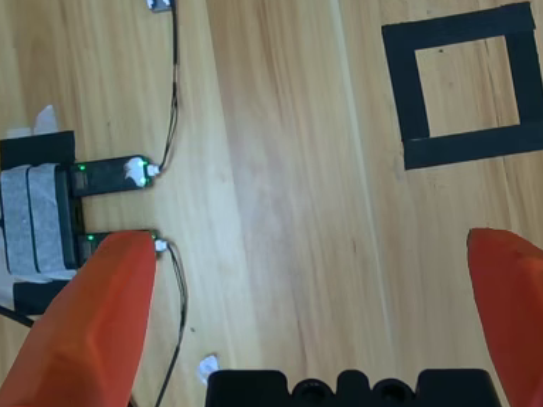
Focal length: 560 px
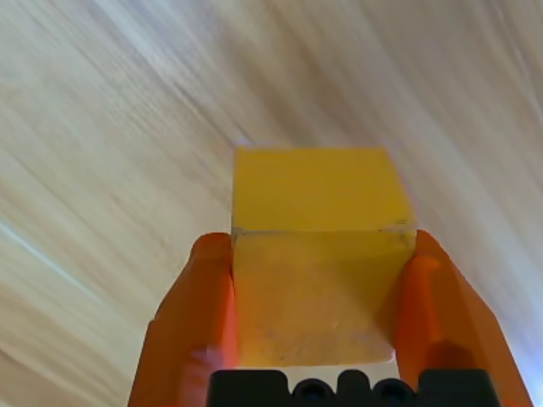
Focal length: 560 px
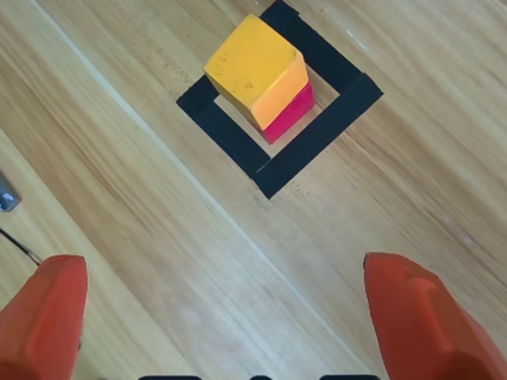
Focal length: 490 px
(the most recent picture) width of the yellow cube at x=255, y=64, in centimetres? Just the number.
5.0
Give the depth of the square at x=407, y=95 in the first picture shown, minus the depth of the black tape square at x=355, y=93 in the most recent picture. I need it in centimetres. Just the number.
6.3
